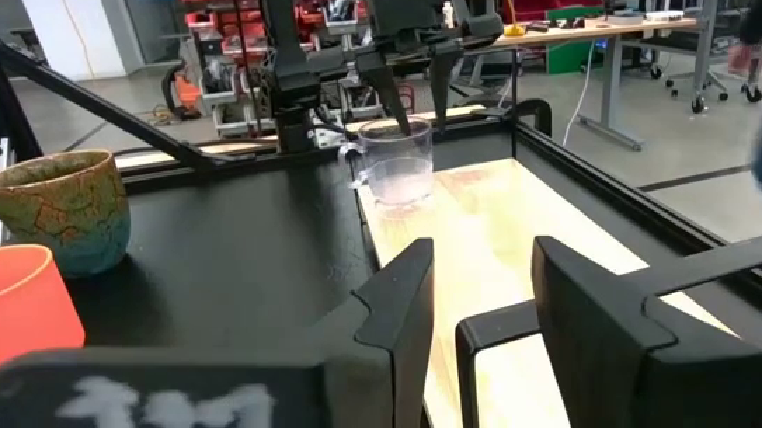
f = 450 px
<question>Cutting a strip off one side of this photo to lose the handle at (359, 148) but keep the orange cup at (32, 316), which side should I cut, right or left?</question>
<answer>right</answer>
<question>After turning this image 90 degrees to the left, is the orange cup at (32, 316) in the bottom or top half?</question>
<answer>bottom</answer>
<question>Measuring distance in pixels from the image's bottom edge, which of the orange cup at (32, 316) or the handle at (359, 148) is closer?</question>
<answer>the orange cup</answer>
